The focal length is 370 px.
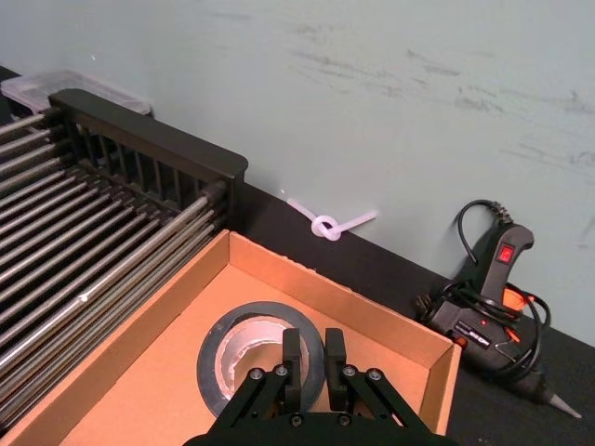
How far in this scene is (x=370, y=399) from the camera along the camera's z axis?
14.5 cm

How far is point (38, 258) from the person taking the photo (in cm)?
29.7

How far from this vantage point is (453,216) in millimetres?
311

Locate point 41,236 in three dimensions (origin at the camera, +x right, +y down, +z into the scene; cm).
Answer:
(-22.3, 0.7, 31.3)

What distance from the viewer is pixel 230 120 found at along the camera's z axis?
1.275 feet

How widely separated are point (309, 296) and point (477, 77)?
7.97 inches

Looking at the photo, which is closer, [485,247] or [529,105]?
[529,105]

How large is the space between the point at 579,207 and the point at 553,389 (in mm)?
132

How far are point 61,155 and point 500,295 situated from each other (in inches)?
16.60

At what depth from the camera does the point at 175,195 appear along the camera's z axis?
1.151 feet

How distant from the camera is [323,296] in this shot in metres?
0.295

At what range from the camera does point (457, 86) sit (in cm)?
25.4

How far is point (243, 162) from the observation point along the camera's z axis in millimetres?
299

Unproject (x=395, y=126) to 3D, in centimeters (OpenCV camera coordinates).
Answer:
(7.7, -8.2, 29.4)

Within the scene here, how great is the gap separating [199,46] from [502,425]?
41.1 cm

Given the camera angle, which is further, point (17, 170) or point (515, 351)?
point (17, 170)
